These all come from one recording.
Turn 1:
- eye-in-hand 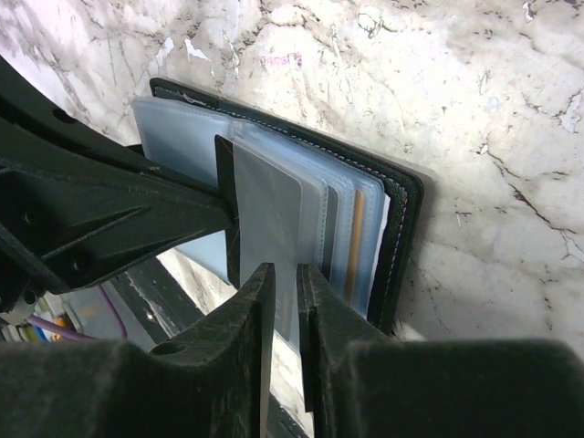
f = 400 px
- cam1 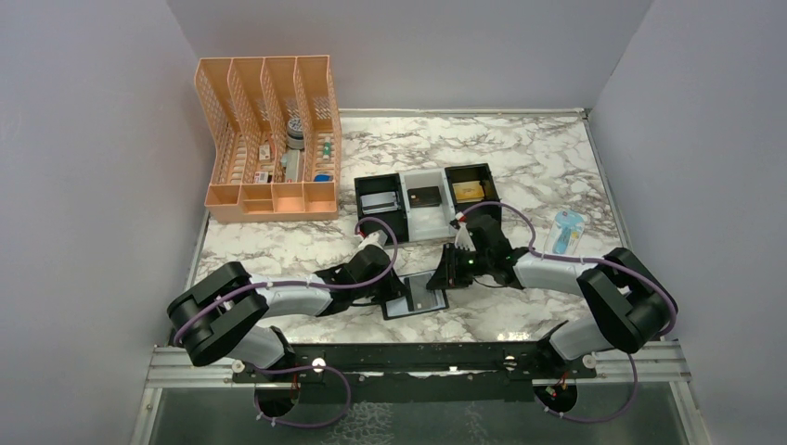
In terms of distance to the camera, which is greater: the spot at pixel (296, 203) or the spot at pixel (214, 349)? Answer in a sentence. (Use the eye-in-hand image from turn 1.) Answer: Between the spot at pixel (296, 203) and the spot at pixel (214, 349), the more distant from the lens is the spot at pixel (296, 203).
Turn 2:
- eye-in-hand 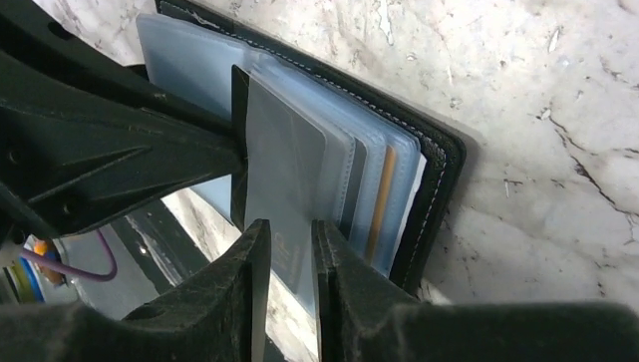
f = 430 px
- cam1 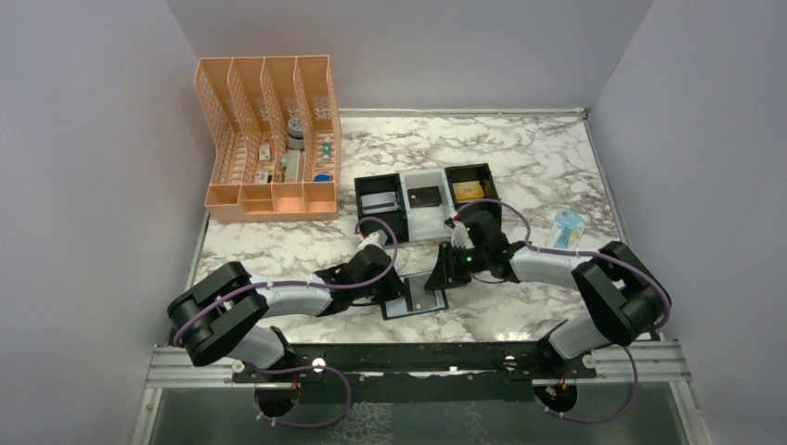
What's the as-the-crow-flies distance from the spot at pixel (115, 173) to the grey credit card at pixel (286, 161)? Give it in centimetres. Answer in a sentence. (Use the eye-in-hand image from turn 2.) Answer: A straight line from the spot at pixel (115, 173) to the grey credit card at pixel (286, 161) would be 7.0cm long.
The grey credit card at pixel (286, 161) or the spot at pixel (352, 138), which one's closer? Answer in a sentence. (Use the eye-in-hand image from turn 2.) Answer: Between the spot at pixel (352, 138) and the grey credit card at pixel (286, 161), the one more in the foreground is the spot at pixel (352, 138).
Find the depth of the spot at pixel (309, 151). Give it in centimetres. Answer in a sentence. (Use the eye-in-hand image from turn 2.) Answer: The distance from the camera to the spot at pixel (309, 151) is 14.1cm.
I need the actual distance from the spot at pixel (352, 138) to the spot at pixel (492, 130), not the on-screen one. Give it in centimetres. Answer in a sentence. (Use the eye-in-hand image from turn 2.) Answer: The 3D distance between the spot at pixel (352, 138) and the spot at pixel (492, 130) comes to 3.8cm.
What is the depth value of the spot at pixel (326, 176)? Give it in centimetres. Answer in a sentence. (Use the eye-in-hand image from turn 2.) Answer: Seen from the camera, the spot at pixel (326, 176) lies at a depth of 13.9cm.
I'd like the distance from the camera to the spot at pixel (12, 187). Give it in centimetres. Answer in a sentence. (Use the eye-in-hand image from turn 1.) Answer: Looking through the camera, the spot at pixel (12, 187) is about 15.5cm away.
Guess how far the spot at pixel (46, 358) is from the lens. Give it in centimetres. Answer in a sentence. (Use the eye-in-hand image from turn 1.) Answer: The camera is separated from the spot at pixel (46, 358) by 3.3cm.
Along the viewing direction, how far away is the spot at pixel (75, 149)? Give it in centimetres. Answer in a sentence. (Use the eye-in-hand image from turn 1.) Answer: The distance between the lens and the spot at pixel (75, 149) is 16.4cm.
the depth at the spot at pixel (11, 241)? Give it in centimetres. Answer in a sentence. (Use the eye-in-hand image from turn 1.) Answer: Looking through the camera, the spot at pixel (11, 241) is about 16.1cm away.
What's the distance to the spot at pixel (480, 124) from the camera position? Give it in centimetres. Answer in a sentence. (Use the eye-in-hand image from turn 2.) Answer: The spot at pixel (480, 124) lies at roughly 10.9cm from the camera.
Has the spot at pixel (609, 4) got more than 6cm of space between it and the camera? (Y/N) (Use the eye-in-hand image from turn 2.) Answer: Y
